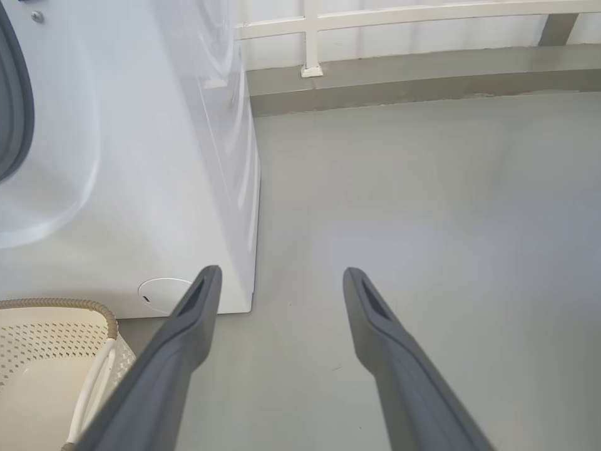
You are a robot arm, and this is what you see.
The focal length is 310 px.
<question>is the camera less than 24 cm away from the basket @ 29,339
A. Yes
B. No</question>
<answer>B.</answer>
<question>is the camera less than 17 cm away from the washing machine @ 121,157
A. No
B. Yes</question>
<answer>A.</answer>
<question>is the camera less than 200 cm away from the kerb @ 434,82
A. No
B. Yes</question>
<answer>B.</answer>
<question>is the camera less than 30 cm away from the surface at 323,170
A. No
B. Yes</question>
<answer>A.</answer>
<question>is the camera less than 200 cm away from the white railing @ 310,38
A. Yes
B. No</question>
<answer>A.</answer>
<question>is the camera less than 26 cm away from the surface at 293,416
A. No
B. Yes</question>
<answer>A.</answer>
